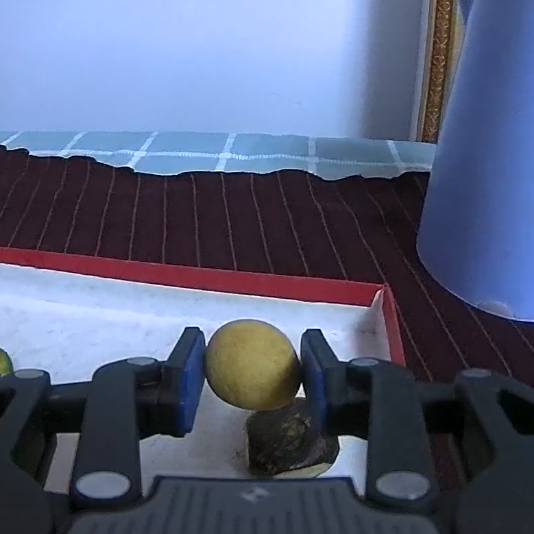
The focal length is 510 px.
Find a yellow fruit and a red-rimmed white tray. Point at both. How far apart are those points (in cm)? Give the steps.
Yellow fruit: pixel (253, 368), depth: about 12.7 cm
Red-rimmed white tray: pixel (66, 316), depth: about 29.1 cm
Offset in the image plane: about 11.4 cm
Depth offset = 29.1 - 12.7 = 16.4 cm
Total distance = sqrt(offset in the image plane^2 + depth offset^2) = sqrt(11.4^2 + 16.4^2) = 20.0 cm
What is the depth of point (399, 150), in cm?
54.6
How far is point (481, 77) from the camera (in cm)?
27.9
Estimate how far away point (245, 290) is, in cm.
28.2
